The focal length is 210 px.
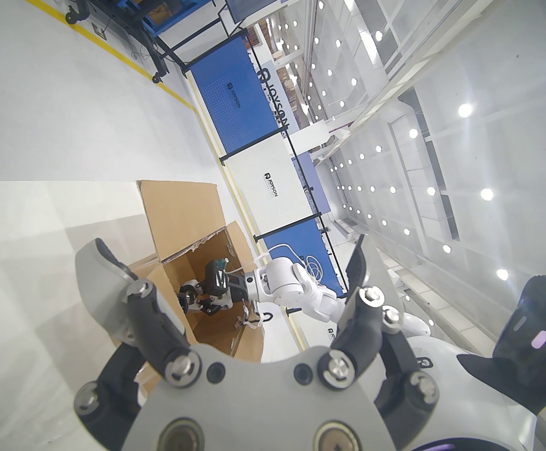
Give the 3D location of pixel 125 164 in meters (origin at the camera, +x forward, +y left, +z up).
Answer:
(1.397, 0.950, 0.451)

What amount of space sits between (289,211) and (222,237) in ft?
8.788

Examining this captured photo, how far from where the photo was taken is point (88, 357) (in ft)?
0.952

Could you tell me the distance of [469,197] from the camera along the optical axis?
394.6cm

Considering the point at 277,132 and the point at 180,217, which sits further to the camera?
the point at 277,132

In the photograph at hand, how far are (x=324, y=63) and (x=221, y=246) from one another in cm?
736.3

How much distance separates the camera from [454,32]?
115.37 inches

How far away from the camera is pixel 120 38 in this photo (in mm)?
1784

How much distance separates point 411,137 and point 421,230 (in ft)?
8.113

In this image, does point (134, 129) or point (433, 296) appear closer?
point (134, 129)

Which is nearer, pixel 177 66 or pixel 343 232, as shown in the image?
pixel 177 66

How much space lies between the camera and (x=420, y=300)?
5419mm

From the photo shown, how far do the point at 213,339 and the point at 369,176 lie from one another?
293.17 inches

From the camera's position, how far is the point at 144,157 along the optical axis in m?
1.612

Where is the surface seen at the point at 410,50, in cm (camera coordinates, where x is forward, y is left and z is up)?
(367.7, -295.3, 351.5)

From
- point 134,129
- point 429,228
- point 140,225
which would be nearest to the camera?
point 140,225

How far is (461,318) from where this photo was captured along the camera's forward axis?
4.570 metres

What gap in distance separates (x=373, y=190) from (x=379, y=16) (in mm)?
4428

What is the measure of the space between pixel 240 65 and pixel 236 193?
186.9cm

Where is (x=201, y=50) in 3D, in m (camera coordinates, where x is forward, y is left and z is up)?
(2.860, 0.876, 2.621)

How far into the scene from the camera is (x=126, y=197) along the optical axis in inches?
18.88

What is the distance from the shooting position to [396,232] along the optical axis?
21.407 feet

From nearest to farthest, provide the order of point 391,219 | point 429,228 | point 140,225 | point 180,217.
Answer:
point 180,217
point 140,225
point 429,228
point 391,219
